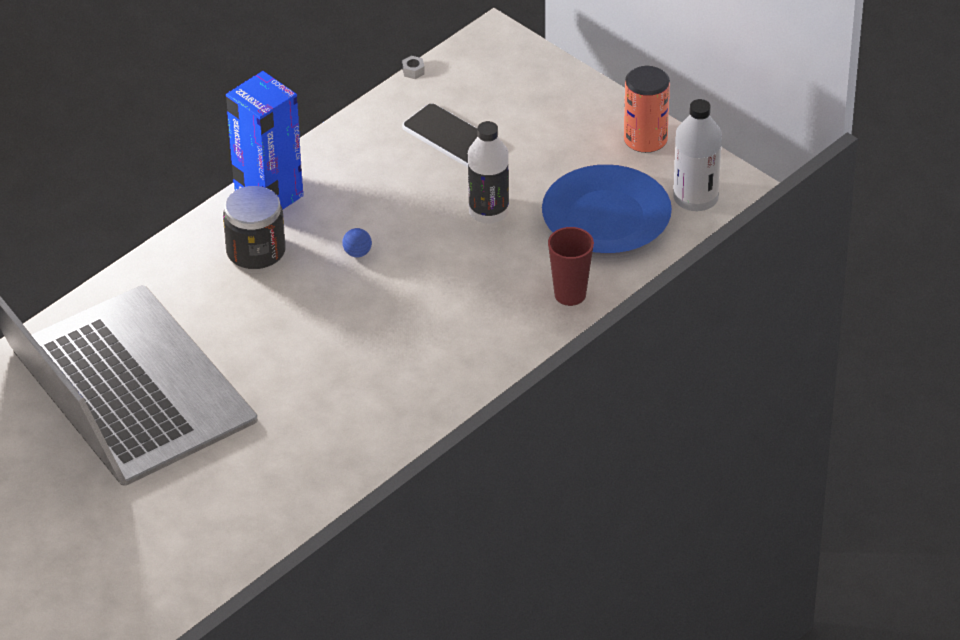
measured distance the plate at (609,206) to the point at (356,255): 0.39 m
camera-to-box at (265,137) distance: 4.80 m
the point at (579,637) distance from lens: 4.93 m
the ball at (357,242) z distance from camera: 4.82 m
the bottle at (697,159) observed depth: 4.84 m
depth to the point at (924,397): 5.93 m
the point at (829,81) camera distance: 4.96 m
